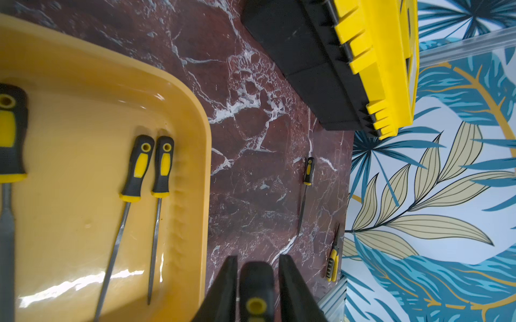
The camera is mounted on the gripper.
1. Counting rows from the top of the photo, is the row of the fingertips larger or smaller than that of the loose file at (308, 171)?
The row number is larger for the fingertips.
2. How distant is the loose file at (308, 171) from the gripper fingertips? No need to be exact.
The loose file at (308, 171) is located 34 centimetres from the end effector's fingertips.
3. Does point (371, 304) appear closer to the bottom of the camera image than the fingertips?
Yes.
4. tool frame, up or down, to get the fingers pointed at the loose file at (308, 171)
For pointing at the loose file at (308, 171), the required vertical shift in the gripper's frame is down.
